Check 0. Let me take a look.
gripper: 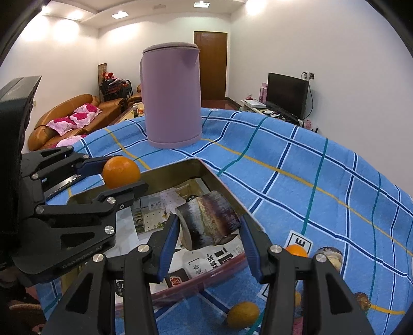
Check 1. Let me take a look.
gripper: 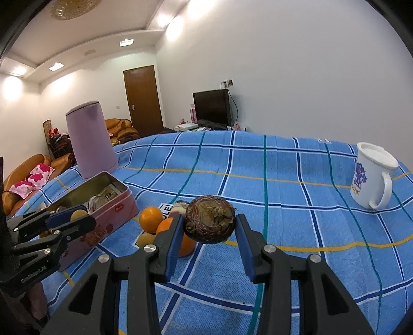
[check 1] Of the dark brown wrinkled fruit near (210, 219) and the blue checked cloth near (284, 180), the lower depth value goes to the dark brown wrinkled fruit.
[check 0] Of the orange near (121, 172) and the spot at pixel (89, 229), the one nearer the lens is the spot at pixel (89, 229).
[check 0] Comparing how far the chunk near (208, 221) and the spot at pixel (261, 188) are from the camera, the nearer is the chunk near (208, 221).
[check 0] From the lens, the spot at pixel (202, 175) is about 23.1 centimetres away.
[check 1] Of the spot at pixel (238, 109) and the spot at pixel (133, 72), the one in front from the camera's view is the spot at pixel (238, 109).
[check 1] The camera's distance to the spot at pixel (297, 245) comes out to 15.9 centimetres.
